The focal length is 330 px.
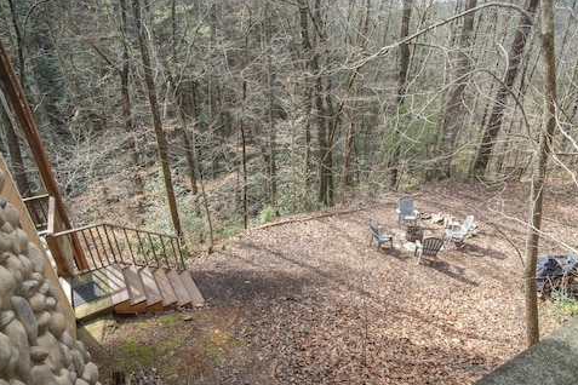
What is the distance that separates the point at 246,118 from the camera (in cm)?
1322

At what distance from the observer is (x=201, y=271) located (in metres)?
7.75

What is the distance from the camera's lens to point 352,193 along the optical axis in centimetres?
1445

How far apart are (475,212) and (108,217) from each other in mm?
12365

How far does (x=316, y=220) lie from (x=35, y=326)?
28.7 feet

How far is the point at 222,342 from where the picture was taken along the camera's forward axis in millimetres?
5186

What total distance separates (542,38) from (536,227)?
6.40ft

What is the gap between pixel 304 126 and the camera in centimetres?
1284

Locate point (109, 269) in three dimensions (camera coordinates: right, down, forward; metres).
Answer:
(-3.24, 1.41, 5.94)

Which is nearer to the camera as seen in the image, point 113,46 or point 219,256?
point 219,256

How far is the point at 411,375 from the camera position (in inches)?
187

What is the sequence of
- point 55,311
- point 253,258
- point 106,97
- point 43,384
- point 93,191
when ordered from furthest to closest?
point 106,97, point 93,191, point 253,258, point 55,311, point 43,384

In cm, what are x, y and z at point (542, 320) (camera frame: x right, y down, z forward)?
(471, 239, 599)

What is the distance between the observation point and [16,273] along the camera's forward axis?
195 centimetres

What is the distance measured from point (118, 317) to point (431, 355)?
5247mm

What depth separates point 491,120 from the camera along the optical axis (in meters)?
12.8

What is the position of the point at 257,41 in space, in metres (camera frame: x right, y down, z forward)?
(-1.29, -6.19, 14.31)

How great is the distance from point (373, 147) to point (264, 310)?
13.3 metres

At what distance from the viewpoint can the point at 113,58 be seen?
44.0ft

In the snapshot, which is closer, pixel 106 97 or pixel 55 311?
pixel 55 311

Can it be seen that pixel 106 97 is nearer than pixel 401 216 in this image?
No

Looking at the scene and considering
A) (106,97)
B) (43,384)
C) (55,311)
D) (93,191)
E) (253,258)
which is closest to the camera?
(43,384)

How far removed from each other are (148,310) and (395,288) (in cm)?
510
